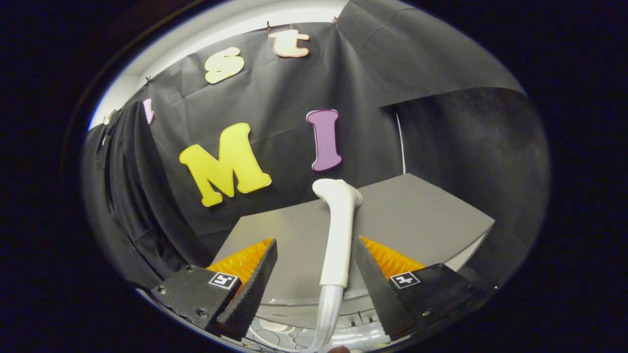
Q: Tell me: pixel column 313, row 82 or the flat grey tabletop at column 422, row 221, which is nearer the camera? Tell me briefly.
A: The flat grey tabletop at column 422, row 221 is in front.
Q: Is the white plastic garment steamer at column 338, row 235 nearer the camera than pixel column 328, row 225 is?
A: Yes.
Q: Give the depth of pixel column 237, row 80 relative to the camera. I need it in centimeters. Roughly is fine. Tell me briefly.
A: Roughly 47 centimetres.
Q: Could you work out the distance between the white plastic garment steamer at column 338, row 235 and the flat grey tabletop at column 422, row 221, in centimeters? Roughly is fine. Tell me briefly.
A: Best guess: 15 centimetres.
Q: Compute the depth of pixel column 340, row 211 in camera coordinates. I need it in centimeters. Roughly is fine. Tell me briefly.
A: Approximately 24 centimetres.
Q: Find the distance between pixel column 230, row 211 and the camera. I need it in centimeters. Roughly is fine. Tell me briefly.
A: 60 centimetres or so.
